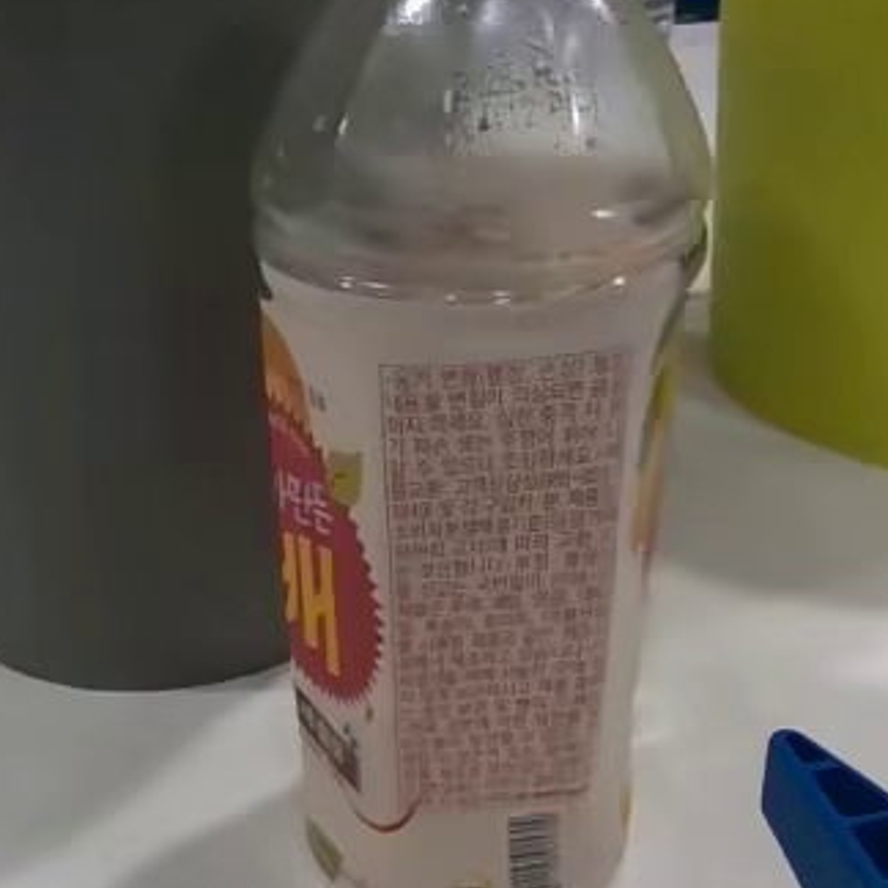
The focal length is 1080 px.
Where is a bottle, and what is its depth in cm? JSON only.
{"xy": [475, 223], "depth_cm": 13.5}
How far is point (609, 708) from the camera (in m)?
0.184
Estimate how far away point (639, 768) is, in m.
0.249
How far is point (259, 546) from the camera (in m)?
0.259
